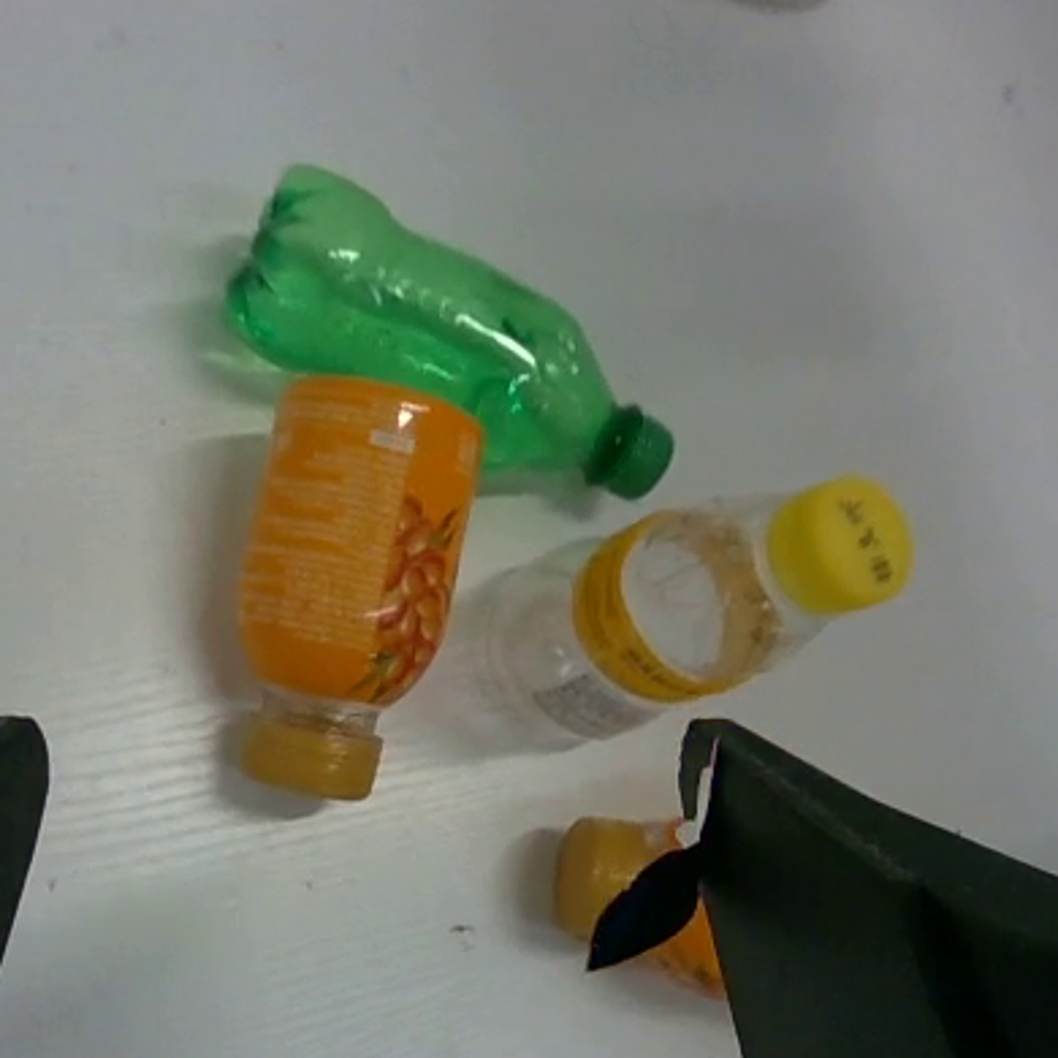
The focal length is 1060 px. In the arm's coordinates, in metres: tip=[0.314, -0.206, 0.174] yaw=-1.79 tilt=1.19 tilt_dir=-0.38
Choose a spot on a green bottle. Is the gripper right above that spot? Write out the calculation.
Green bottle: at (435, 326)
Where the gripper would land: (162, 836)
Offset right in the picture ≈ 0.068 m
Offset up in the picture ≈ 0.154 m
Picture right, in the arm's axes = (cos(yaw), sin(yaw)) = (cos(-1.79), sin(-1.79)) = (-0.217, -0.976)
Picture up, in the arm's axes = (-sin(yaw), cos(yaw)) = (0.976, -0.217)
Move = offset right × picture right + offset up × picture up = 0.068 × (-0.217, -0.976) + 0.154 × (0.976, -0.217) = (0.136, -0.100) m
New position = tip + move = (0.314, -0.206) + (0.136, -0.100) = (0.450, -0.306) m
Distance to move = √(0.136² + (-0.100)²) = 0.169 m
Lined up (within 0.02 m)? 0.169 ≥ 0.02, so no
